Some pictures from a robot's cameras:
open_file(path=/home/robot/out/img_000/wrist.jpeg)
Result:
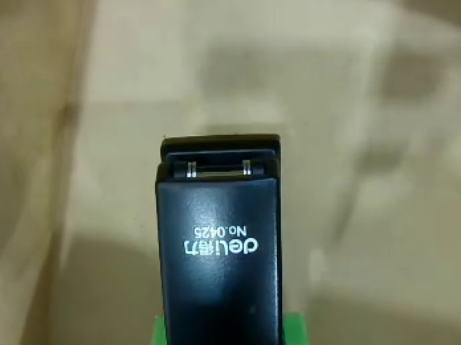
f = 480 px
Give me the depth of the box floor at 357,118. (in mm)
~167 mm.
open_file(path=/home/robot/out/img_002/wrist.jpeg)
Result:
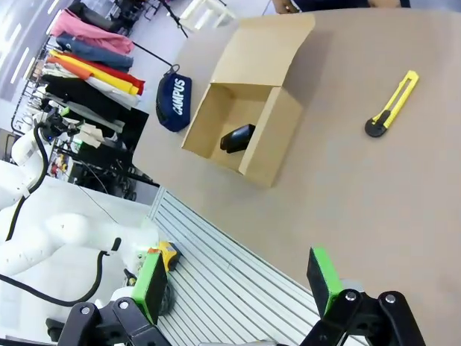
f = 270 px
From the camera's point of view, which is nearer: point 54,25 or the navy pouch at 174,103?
The navy pouch at 174,103.
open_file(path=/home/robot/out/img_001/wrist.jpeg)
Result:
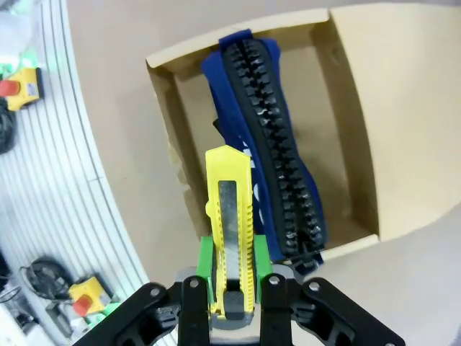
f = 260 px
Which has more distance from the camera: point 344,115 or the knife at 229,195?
Point 344,115.
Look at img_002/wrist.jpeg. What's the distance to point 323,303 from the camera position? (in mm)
~114 mm.
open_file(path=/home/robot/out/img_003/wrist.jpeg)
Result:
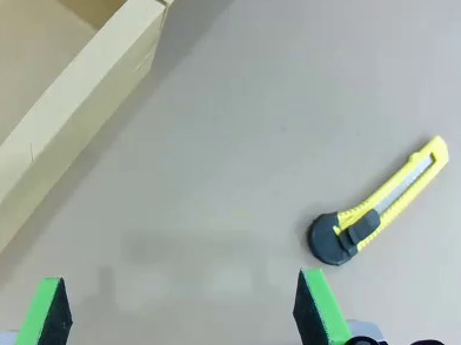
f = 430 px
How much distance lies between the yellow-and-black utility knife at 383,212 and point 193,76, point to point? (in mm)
~167 mm.
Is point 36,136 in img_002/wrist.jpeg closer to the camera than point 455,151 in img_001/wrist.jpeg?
No.
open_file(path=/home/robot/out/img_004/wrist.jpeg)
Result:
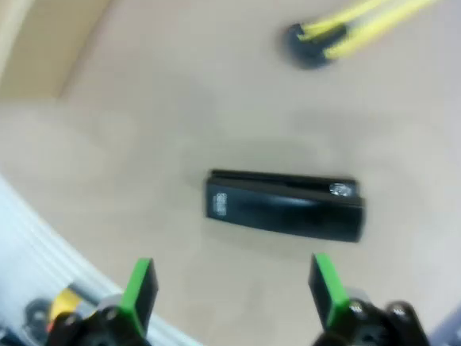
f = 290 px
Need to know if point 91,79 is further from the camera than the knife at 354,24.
Yes.
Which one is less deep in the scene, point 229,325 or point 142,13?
Point 142,13.
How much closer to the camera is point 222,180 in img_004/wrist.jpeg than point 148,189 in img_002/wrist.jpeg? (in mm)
2671 mm.
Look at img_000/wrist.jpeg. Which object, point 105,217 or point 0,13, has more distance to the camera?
Point 105,217.
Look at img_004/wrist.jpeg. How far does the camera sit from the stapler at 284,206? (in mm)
~187 mm.
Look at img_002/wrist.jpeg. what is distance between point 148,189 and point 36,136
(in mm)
~2077 mm.
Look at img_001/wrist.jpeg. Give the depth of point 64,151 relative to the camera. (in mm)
~477 mm.
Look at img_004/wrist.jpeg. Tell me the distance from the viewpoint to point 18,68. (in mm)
~166 mm.
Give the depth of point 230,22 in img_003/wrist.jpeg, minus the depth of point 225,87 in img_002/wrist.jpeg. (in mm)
-353 mm.
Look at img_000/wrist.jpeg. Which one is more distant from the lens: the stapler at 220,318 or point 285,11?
Point 285,11.
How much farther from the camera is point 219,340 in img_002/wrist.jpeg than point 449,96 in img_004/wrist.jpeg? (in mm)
478 mm.
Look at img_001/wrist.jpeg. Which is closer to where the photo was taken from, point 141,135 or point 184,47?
Point 184,47.
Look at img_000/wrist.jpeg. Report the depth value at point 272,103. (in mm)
~169 mm.
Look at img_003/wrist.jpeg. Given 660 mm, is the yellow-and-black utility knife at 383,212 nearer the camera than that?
Yes.
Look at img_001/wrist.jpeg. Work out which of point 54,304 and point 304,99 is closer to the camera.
Point 304,99.
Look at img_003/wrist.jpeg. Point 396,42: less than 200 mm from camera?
No.
